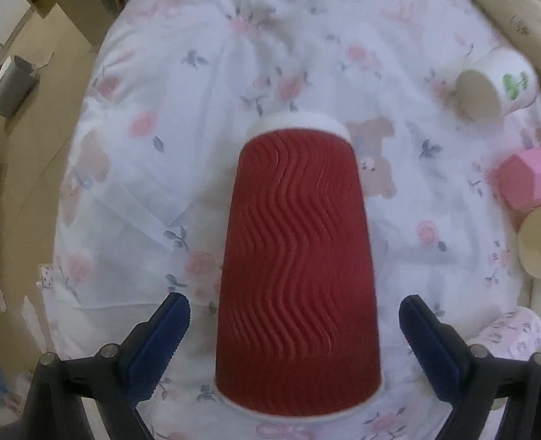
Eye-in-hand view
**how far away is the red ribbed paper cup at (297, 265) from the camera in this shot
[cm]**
Roughly 9.0 cm

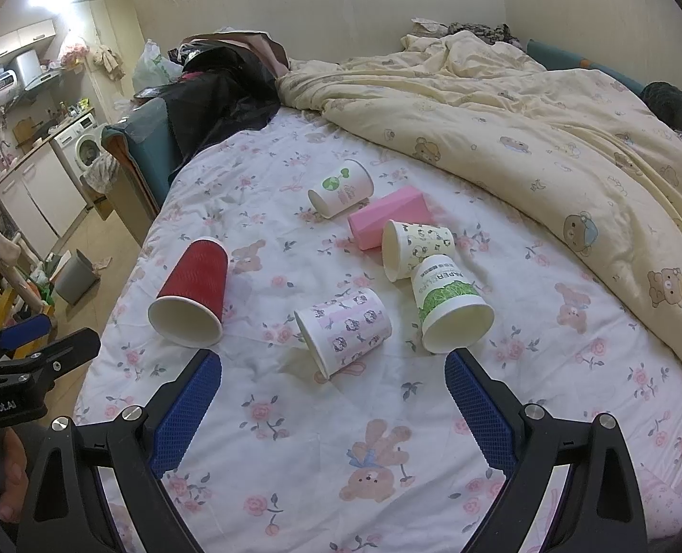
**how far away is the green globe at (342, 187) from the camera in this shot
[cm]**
Roughly 40.0 cm

